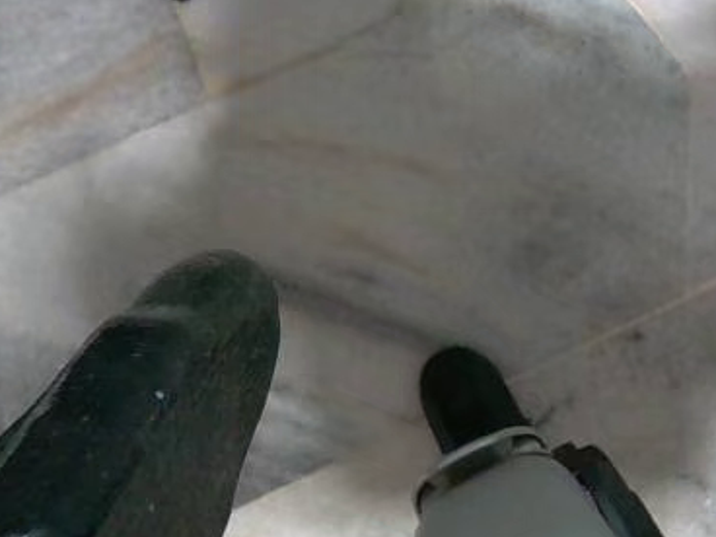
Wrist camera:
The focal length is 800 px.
Report the depth value at the marble floor at column 477, row 117.
The camera is 0.633 m from the marble floor at column 477, row 117.
Work out how far pixel column 257, row 102 is from the marble floor at column 477, row 117.
Looks like 0.179 m.
Work out how far pixel column 458, row 358 is from the camera's viewpoint.
I'd say 0.622 m.
Tell me how far into the scene pixel column 257, row 102 sits, measured from the camera.
I'd say 0.653 m.
Which of the two, pixel column 80, row 41 or pixel column 253, row 273, is further from the camera?
My answer is pixel column 80, row 41.
Could you figure out which of pixel column 164, row 109 and pixel column 96, row 409 is farther away?
Pixel column 164, row 109 is the farther one.
At what distance from the camera does pixel column 156, row 96 appear?
Roughly 0.664 m from the viewpoint.
